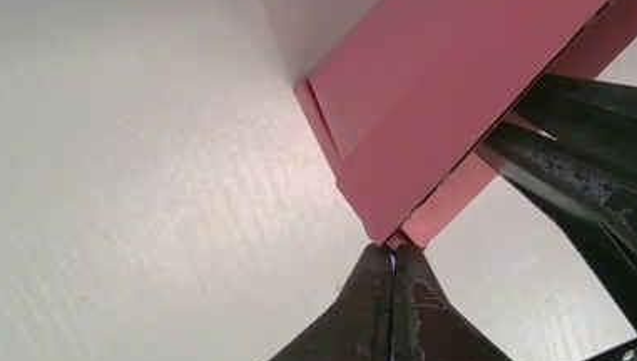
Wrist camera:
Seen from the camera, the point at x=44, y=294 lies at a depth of twenty-four centimetres.
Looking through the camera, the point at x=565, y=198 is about twelve centimetres away.
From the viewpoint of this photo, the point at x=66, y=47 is twenty-one centimetres away.
